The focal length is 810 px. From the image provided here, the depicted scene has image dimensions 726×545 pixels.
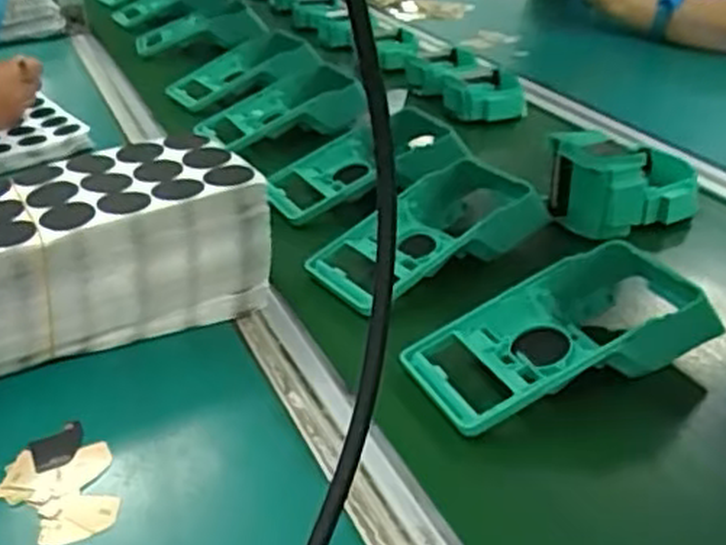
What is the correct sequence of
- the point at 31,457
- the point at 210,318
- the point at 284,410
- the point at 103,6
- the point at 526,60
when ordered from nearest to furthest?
the point at 31,457 → the point at 284,410 → the point at 210,318 → the point at 526,60 → the point at 103,6

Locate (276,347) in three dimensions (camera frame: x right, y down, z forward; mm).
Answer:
(-59, 50, 544)

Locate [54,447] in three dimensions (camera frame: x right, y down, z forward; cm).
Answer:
(-17.9, 10.2, 45.4)

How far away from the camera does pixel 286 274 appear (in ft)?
2.126

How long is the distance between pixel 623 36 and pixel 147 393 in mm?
894

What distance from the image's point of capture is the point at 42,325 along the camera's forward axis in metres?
0.495

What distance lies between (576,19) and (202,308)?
0.869 meters

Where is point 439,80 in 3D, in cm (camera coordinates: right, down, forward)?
(8.7, -22.1, 95.2)

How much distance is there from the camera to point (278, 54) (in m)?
0.972

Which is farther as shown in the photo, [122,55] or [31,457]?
[122,55]

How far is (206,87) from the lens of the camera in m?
0.983

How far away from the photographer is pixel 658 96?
1069 millimetres

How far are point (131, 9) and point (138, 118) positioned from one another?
0.474 metres

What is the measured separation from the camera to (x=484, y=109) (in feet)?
2.917

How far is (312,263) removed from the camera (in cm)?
62.4

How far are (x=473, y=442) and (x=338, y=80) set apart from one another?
0.516 m

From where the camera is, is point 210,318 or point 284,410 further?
point 210,318

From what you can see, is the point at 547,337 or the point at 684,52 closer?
the point at 547,337

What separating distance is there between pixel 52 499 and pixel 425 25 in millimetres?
992

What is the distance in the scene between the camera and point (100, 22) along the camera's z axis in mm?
1380

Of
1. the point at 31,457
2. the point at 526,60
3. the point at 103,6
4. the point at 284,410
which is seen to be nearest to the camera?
the point at 31,457

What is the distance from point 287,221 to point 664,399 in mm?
331

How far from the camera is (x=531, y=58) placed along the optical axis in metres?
1.078
